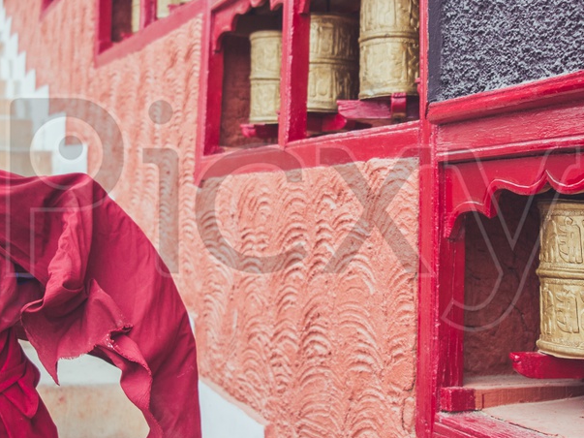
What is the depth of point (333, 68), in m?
3.182
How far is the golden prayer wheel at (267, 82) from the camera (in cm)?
352.1
